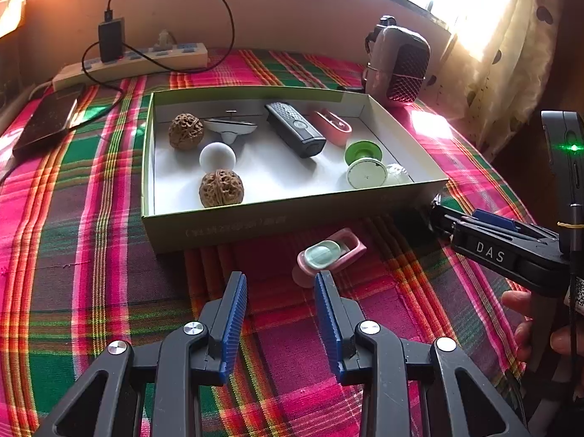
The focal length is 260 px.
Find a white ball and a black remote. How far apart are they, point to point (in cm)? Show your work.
White ball: at (217, 155), depth ≈ 17.3 cm
Black remote: at (292, 127), depth ≈ 21.1 cm
Gap across the image ≈ 6.3 cm
Depth gap = 21.1 − 17.3 = 3.8 cm
Total distance = √(gap across the image² + depth gap²) = √(6.3² + 3.8²) = 7.4 cm
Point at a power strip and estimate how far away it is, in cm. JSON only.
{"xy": [182, 55], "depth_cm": 31.2}
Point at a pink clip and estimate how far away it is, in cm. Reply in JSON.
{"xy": [334, 127], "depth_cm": 23.8}
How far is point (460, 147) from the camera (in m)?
0.346
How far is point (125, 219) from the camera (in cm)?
15.1
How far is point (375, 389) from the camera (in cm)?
5.0
